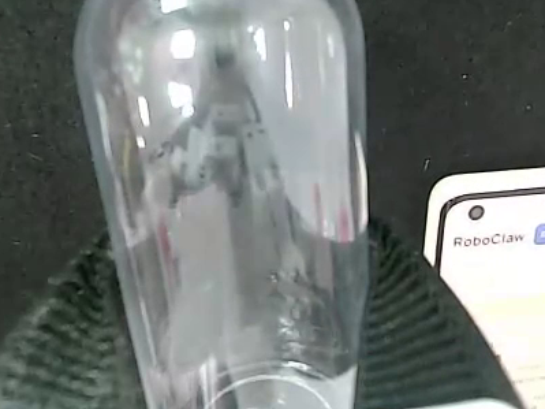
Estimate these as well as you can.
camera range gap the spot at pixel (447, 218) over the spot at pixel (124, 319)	8.0 centimeters
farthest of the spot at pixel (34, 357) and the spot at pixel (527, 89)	the spot at pixel (527, 89)
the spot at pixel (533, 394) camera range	22.1 centimeters
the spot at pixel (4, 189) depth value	17.1 centimeters
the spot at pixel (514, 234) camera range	19.1 centimeters
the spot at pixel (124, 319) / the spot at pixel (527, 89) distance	13.0 centimeters
